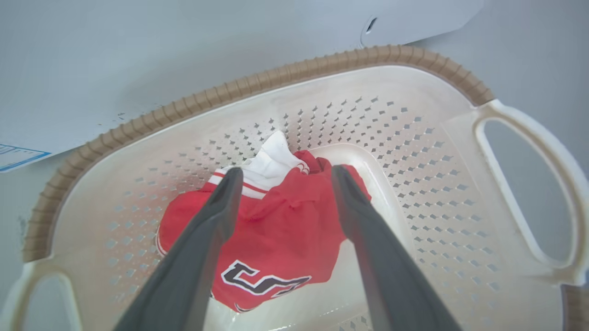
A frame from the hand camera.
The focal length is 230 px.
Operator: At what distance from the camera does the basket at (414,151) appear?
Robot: Approx. 227 mm.
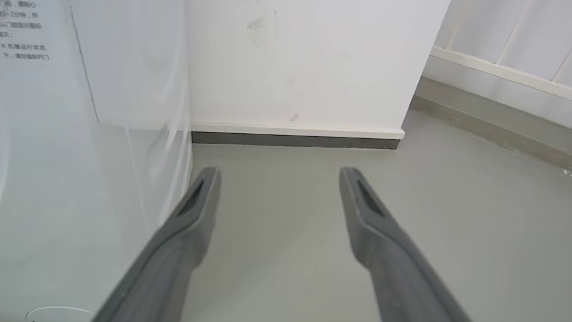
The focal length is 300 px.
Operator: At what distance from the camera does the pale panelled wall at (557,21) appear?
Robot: Approx. 1174 mm.
